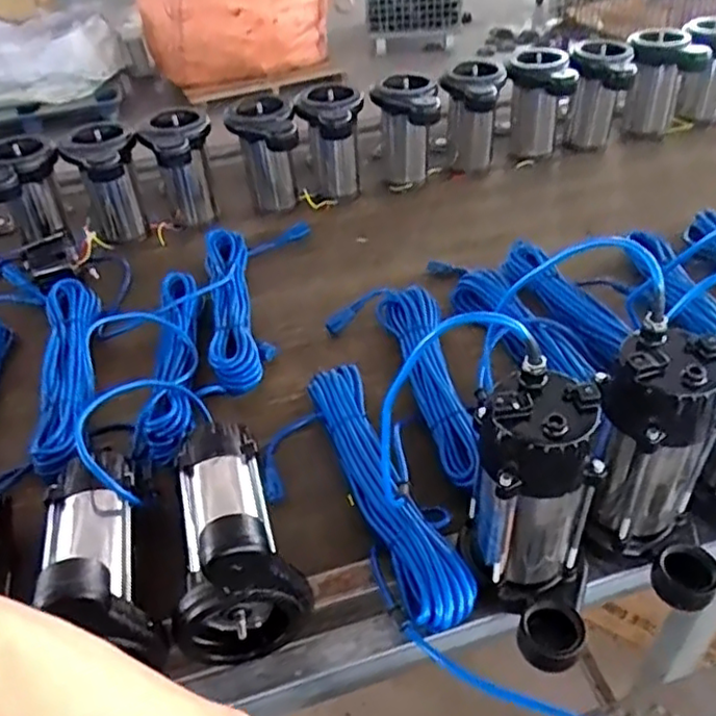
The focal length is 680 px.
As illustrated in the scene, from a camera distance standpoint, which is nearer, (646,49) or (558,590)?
(558,590)

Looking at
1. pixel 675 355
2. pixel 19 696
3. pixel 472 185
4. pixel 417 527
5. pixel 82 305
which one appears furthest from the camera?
pixel 472 185

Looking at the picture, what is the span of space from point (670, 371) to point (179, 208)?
95.4 cm

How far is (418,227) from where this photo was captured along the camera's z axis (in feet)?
4.048

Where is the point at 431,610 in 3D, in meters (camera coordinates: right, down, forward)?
(0.068, 0.233, 0.622)

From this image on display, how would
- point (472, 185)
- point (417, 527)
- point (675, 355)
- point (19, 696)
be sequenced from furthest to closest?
point (472, 185) > point (417, 527) > point (675, 355) > point (19, 696)

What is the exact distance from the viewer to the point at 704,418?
559mm

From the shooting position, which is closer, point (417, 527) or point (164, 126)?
point (417, 527)

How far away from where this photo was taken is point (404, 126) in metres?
1.272

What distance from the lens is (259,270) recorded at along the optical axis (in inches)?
44.72

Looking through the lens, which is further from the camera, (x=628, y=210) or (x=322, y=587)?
(x=628, y=210)

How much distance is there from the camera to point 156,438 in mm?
797

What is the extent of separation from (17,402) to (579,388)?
84.0 cm

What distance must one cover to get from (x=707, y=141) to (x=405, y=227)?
0.704m

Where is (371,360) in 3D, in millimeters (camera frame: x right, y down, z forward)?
(19, 4, 986)

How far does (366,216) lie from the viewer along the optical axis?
48.20 inches

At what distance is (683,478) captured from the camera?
0.625 meters

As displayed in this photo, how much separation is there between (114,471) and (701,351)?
1.905 feet

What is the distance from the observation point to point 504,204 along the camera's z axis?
1.278 m

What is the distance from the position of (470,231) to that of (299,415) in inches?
21.43

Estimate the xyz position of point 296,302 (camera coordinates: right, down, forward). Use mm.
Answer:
(-93, -83, 1012)

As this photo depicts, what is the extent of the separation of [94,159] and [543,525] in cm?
94.6

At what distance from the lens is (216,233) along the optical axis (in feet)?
3.759
